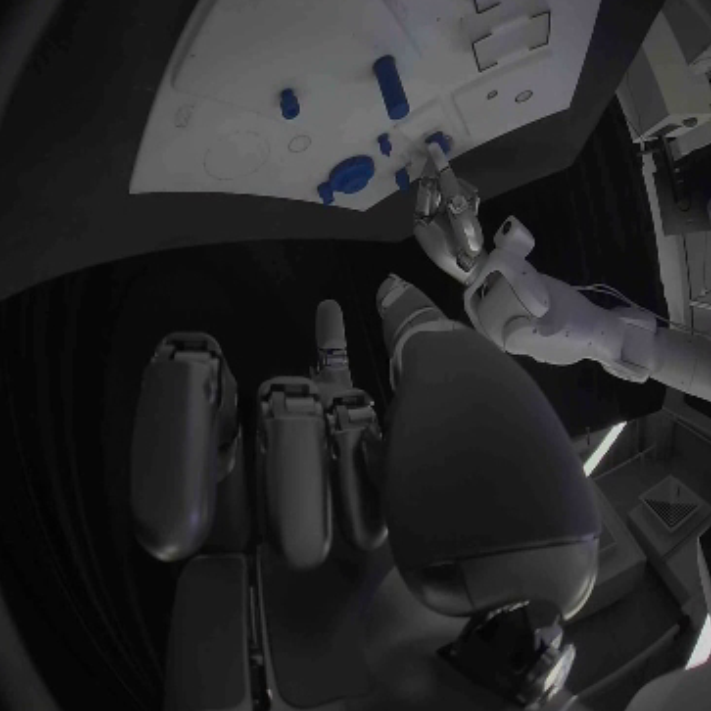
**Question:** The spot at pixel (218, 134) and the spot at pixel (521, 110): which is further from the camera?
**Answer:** The spot at pixel (521, 110)

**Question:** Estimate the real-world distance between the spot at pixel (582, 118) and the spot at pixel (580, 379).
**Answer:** 46.9 in

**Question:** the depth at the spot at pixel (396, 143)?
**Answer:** 11.5 in

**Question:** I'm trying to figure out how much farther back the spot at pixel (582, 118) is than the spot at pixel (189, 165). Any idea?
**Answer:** 2.8 in

